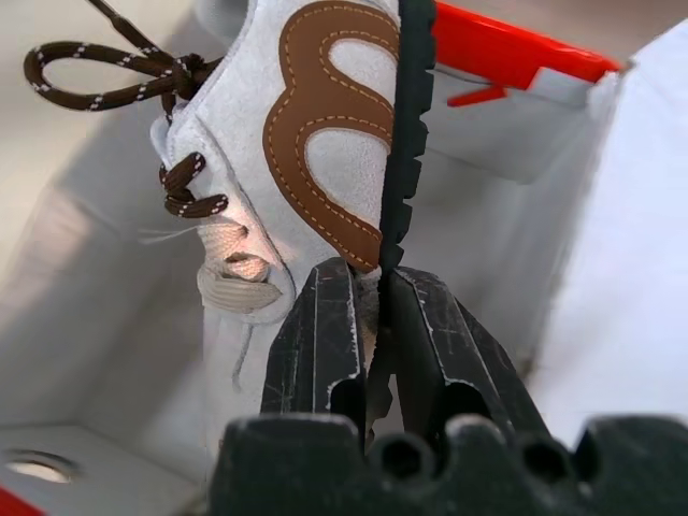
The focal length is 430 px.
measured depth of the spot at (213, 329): 4.8 inches
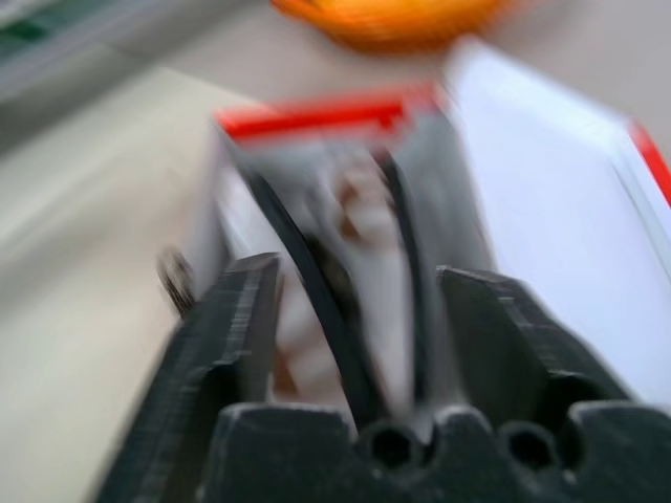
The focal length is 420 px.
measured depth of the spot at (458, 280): 3.7 inches
